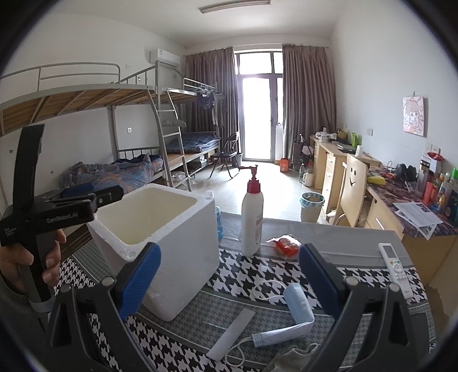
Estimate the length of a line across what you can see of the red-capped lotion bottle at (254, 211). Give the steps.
Physical span ≈ 4.4 cm
Endpoints: (241, 211), (263, 211)
Span in the image = 263 − 241 = 22 px
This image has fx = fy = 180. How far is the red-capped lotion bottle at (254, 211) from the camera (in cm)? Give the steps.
Distance from the camera = focal length × physical span / span in the image = 180 × 4.4 / 22 = 36.0 cm
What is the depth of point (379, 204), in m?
0.620
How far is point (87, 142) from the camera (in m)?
1.746
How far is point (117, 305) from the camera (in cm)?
5.6
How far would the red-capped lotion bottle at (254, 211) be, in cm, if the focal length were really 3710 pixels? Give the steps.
Distance from the camera = focal length × physical span / span in the image = 3710 × 4.4 / 22 = 742.0 cm
